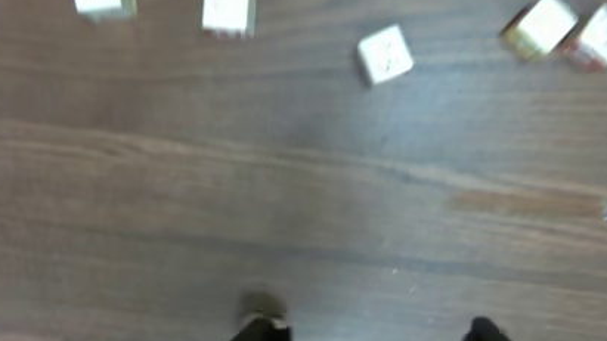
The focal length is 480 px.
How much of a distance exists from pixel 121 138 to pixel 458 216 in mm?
259

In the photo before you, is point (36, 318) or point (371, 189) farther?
point (36, 318)

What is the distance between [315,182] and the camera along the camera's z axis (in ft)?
1.192

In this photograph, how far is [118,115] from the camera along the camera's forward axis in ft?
1.221

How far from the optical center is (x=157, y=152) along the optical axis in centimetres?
37.2

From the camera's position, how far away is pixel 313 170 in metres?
0.363

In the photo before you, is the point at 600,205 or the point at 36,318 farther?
the point at 36,318

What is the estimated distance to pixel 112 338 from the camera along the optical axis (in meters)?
0.383

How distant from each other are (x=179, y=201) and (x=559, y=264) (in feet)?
0.970

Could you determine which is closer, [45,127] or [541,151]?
[541,151]

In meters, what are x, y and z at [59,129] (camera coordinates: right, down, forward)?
(-0.178, -0.030, 0.376)

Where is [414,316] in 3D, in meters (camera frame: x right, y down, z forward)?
(0.086, 0.114, 0.364)

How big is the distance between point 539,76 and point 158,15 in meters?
0.287

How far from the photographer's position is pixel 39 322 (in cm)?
38.6

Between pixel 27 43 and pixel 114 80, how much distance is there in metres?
0.068

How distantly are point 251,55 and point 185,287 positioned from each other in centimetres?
18.2

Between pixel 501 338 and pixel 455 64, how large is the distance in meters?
0.304

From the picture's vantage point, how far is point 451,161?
0.354 m

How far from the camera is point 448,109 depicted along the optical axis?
352 millimetres

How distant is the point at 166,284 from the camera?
14.85 inches

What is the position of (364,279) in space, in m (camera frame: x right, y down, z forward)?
(0.047, 0.084, 0.365)
